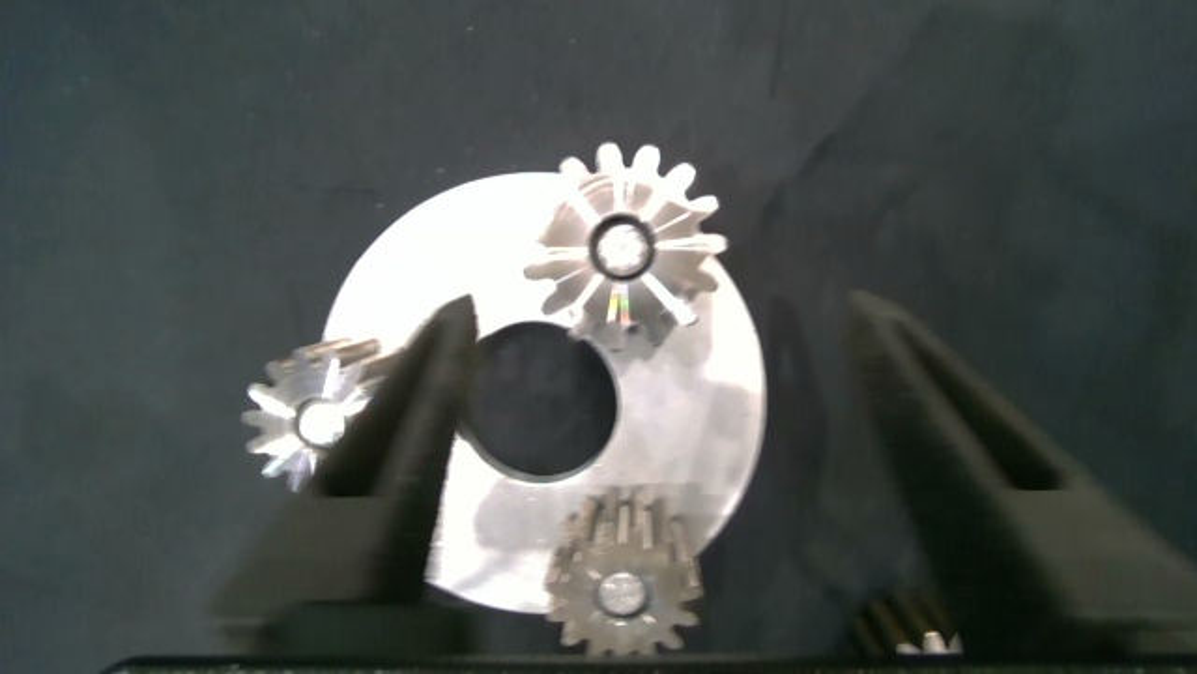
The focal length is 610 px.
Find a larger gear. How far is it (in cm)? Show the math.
Location: (623, 596)
Opposite edges: (547, 572), (698, 572)
Apparent size = 698 − 547 = 151 px
Real size ≈ 3.9 cm
Depth = focal length × real size / apparent size = 610 × 3.9 / 151 = 15.8 cm
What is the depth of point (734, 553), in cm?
19.3
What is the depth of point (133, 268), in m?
0.194
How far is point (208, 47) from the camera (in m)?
0.184
